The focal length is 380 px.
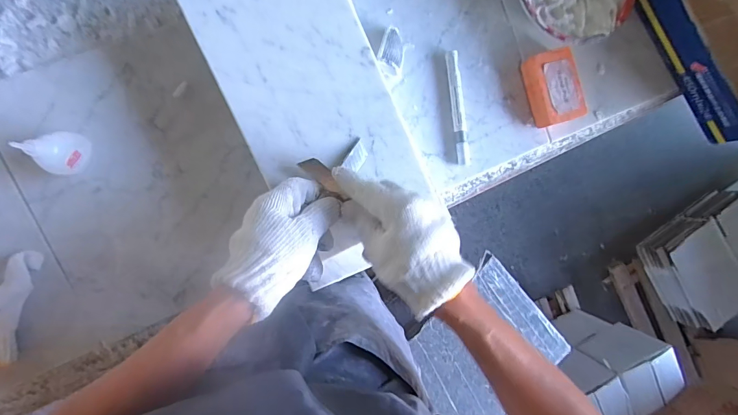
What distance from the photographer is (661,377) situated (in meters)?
0.984

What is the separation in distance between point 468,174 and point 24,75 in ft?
1.725

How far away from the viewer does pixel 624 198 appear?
1.510 metres

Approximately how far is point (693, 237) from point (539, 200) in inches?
20.22

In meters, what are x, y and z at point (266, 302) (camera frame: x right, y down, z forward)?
(-0.076, 0.071, 0.284)

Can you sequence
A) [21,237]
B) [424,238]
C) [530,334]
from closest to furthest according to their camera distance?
[424,238] → [21,237] → [530,334]

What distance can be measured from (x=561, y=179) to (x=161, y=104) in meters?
1.456

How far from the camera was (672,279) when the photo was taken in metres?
1.352

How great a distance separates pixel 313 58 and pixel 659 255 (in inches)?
59.23

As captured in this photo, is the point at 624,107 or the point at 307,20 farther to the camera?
the point at 624,107

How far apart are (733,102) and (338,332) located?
62.1cm

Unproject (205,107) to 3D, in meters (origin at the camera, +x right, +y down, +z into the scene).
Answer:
(-0.189, -0.116, 0.440)

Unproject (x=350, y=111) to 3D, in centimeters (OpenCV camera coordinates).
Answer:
(-1.9, -9.6, 38.3)

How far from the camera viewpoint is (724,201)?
4.537ft

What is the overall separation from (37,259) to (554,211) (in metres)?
1.525

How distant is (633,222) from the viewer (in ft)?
4.631

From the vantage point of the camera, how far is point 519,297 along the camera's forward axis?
70.9 centimetres

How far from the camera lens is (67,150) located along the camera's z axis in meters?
0.372

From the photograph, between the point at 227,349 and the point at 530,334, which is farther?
the point at 530,334

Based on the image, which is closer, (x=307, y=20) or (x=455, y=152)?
(x=307, y=20)

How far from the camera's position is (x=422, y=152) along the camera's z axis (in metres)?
0.495

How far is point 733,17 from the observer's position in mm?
458

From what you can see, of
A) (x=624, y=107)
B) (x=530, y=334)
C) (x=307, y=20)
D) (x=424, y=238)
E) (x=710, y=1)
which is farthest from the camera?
(x=530, y=334)
